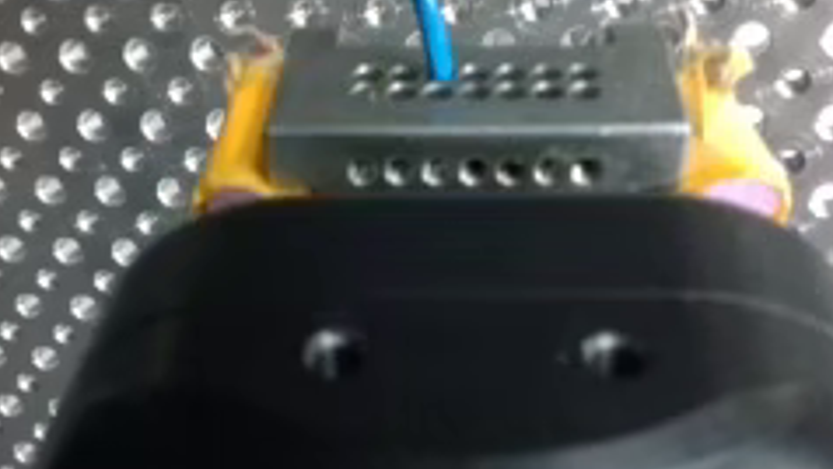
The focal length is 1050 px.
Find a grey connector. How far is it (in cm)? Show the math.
Pixel: (558, 117)
Opposite edges: (274, 110), (684, 110)
Size in pixels = 684 − 274 = 410 px
Actual size ≈ 4.6 cm
Distance from the camera = focal length × actual size ÷ size in pixels = 1050 × 4.6 ÷ 410 = 11.8 cm
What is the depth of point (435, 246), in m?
0.086
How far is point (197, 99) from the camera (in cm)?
29.2
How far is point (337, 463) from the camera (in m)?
0.069
